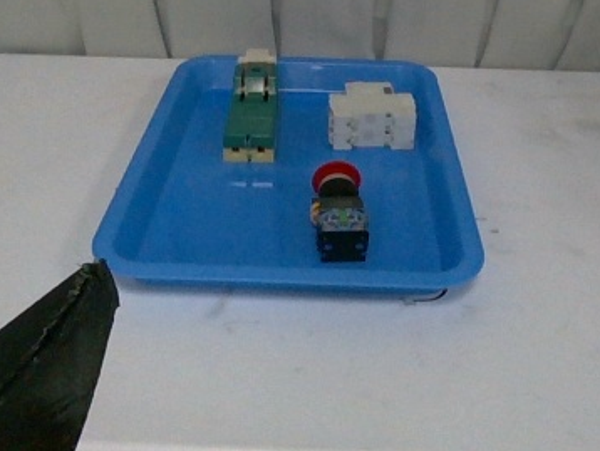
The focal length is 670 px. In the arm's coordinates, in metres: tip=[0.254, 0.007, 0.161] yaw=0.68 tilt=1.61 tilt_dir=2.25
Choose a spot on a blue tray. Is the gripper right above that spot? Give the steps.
Blue tray: at (183, 228)
Where the gripper would land: below the picture
Gap right in the picture ≈ -0.103 m
Gap up in the picture ≈ 0.338 m
Picture right, in the arm's axes = (cos(yaw), sin(yaw)) = (cos(0.68), sin(0.68)) = (0.778, 0.629)
Picture up, in the arm's axes = (-sin(yaw), cos(yaw)) = (-0.629, 0.778)
Move = gap right × picture right + gap up × picture up = -0.103 × (0.778, 0.629) + 0.338 × (-0.629, 0.778) = (-0.293, 0.198) m
Goal = tip + move = (0.254, 0.007) + (-0.293, 0.198) = (-0.039, 0.205) m
Length of the move = √((-0.293)² + 0.198²) = 0.354 m
Lined up (within 0.02 m)? 0.354 ≥ 0.02, so no
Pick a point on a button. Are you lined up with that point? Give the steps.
Button: at (341, 207)
Where the gripper would land: below the picture
Gap right in the picture ≈ 0.015 m
Gap up in the picture ≈ 0.321 m
Picture right, in the arm's axes = (cos(yaw), sin(yaw)) = (cos(0.68), sin(0.68)) = (0.778, 0.629)
Picture up, in the arm's axes = (-sin(yaw), cos(yaw)) = (-0.629, 0.778)
Move = gap right × picture right + gap up × picture up = 0.015 × (0.778, 0.629) + 0.321 × (-0.629, 0.778) = (-0.190, 0.259) m
Goal = tip + move = (0.254, 0.007) + (-0.190, 0.259) = (0.064, 0.266) m
Length of the move = √((-0.190)² + 0.259²) = 0.321 m
Lined up (within 0.02 m)? 0.321 ≥ 0.02, so no
